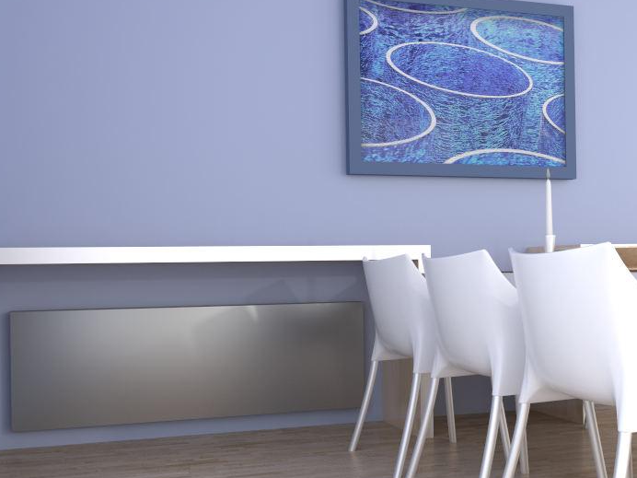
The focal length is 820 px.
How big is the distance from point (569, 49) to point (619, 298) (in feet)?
9.03

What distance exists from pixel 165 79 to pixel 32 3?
63 centimetres

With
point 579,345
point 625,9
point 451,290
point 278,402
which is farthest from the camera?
point 625,9

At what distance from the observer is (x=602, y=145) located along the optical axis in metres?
4.39

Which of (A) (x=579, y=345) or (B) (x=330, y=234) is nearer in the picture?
(A) (x=579, y=345)

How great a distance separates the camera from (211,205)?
375cm

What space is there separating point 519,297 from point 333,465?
1237mm

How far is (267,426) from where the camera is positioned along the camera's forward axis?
12.4 ft

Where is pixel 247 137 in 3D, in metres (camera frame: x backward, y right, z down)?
(-3.81, -0.33, -0.47)

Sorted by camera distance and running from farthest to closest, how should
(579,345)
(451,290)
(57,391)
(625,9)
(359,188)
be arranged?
(625,9) → (359,188) → (57,391) → (451,290) → (579,345)

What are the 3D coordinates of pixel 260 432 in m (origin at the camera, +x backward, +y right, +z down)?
(-3.71, -0.26, 0.89)

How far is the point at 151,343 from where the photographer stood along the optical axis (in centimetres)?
357

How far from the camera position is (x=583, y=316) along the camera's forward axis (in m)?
1.89

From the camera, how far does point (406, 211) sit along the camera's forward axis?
4.04m

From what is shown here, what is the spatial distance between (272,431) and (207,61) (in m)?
1.72

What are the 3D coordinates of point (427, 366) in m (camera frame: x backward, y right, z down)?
(-2.91, 0.39, 0.46)

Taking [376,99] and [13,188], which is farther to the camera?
[376,99]

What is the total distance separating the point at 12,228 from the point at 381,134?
5.67ft

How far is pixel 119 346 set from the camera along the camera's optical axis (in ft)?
11.6

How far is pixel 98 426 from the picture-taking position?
11.7ft

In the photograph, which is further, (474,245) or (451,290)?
(474,245)

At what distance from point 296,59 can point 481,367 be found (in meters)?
1.99

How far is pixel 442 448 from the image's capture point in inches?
131
